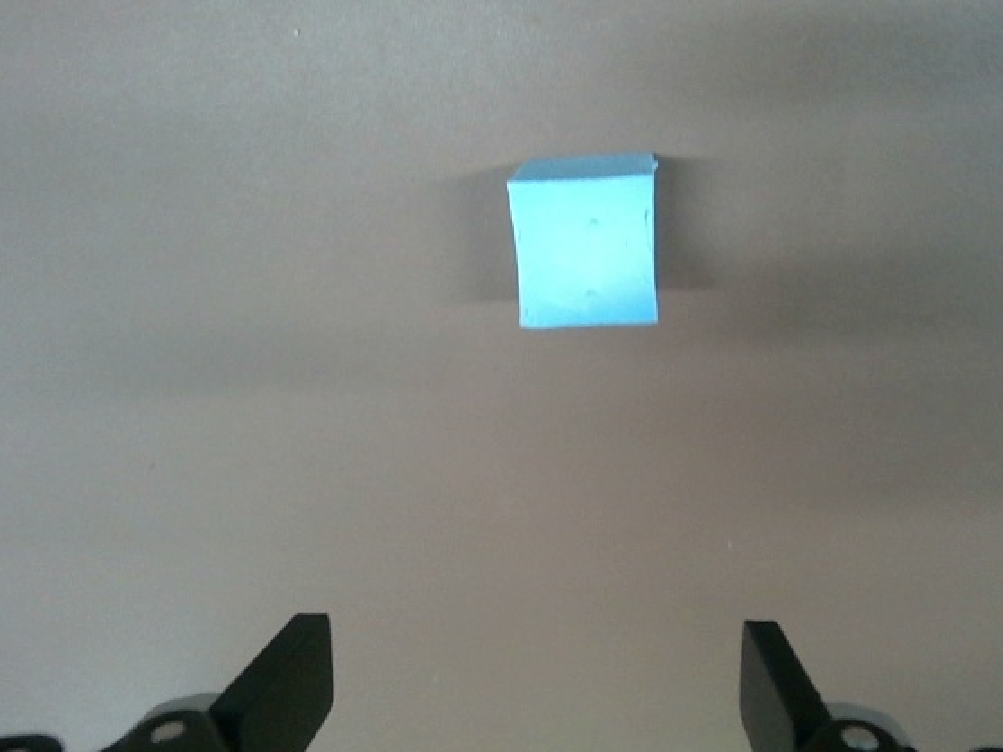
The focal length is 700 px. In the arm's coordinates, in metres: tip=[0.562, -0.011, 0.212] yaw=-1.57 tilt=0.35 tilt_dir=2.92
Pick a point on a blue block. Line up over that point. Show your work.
Blue block: at (581, 209)
Going straight down, the gripper lands at: (592, 343)
Offset right in the image ≈ 0.000 m
Offset up in the image ≈ 0.078 m
Image right, in the arm's axes = (cos(yaw), sin(yaw)) = (cos(-1.57), sin(-1.57)) = (0.001, -1.000)
Image up, in the arm's axes = (-sin(yaw), cos(yaw)) = (1.000, 0.001)
Move = offset right · image right + offset up · image up = 0.000 · (0.001, -1.000) + 0.078 · (1.000, 0.001) = (0.078, 0.000) m
Goal = tip + move = (0.562, -0.011) + (0.078, 0.000) = (0.640, -0.011) m
Distance to move = √(0.078² + 0.000²) = 0.078 m
Lined up already (within 0.02 m)? 0.078 ≥ 0.02, so no
